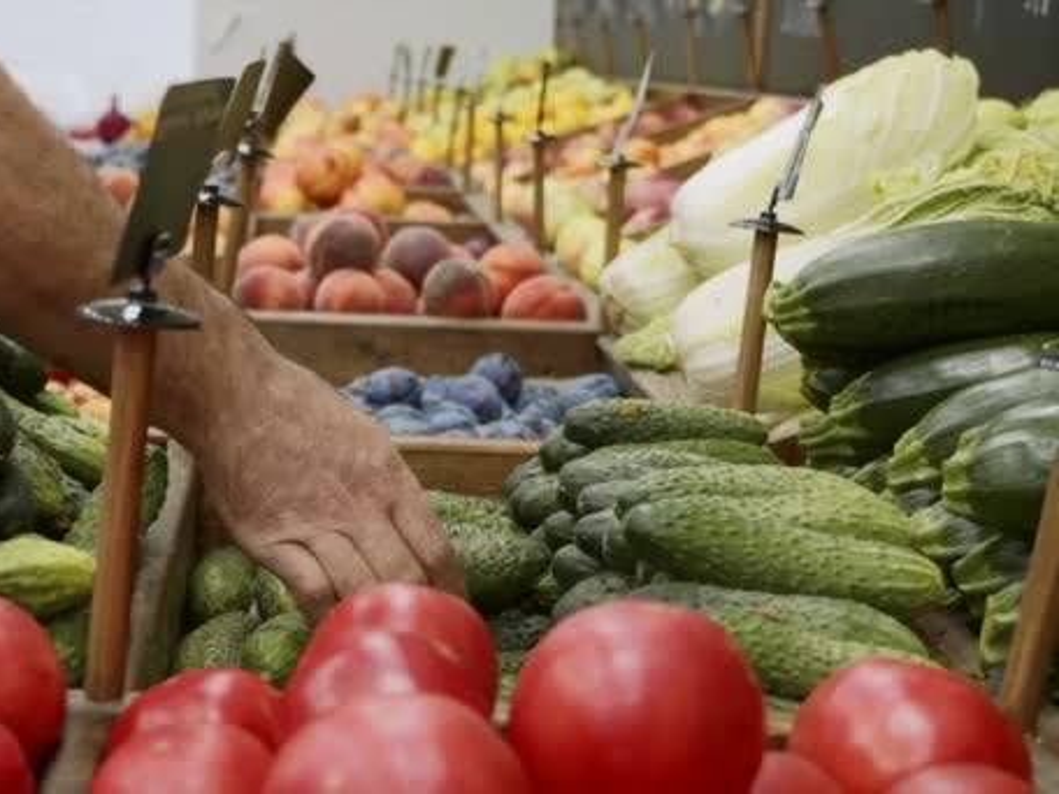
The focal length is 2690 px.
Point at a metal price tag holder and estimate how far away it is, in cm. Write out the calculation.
Location: (135, 358)
Edge pixels: (94, 697), (182, 84)
Span in pixels = √((182 - 94)² + (697 - 84)²) = 619 px
Actual span ≈ 25.2 cm
Distance = focal length · actual span / span in pixels = 2690 · 25.2 / 619 = 109.5 cm
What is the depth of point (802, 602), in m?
1.274
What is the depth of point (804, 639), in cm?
123.8
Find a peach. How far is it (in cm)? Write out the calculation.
Location: (544, 300)
Edge pixels: (505, 302), (581, 298)
Span in pixels = √((581 - 505)² + (302 - 298)²) = 76 px
Actual span ≈ 6.9 cm
Distance = focal length · actual span / span in pixels = 2690 · 6.9 / 76 = 244.2 cm
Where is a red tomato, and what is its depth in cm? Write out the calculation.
Location: (377, 676)
Edge pixels: (286, 688), (463, 667)
Span in pixels = √((463 - 286)² + (688 - 667)²) = 178 px
Actual span ≈ 6.4 cm
Distance = focal length · actual span / span in pixels = 2690 · 6.4 / 178 = 96.7 cm
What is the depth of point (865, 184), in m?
2.074
